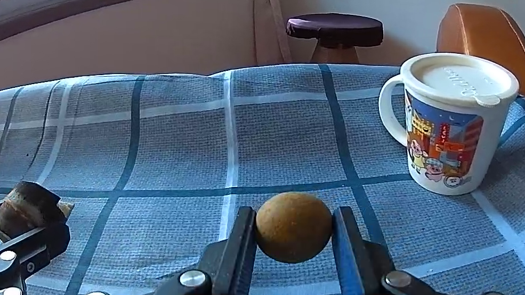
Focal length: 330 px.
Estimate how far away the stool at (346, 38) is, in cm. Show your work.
Real span: about 57.0 cm
Edges: (289, 36), (383, 40)
Span in the image = sqrt((383 - 289)^2 + (40 - 36)^2) = 94 px
Depth = focal length * real span / span in the image = 330 * 57.0 / 94 = 200.1 cm
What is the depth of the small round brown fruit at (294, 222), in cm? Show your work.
Real span: about 2.5 cm
Edges: (294, 192), (294, 263)
Span in the image = 263 - 192 = 71 px
Depth = focal length * real span / span in the image = 330 * 2.5 / 71 = 11.6 cm
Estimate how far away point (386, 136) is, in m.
0.312
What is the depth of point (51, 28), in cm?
100.1
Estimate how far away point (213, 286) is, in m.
0.074
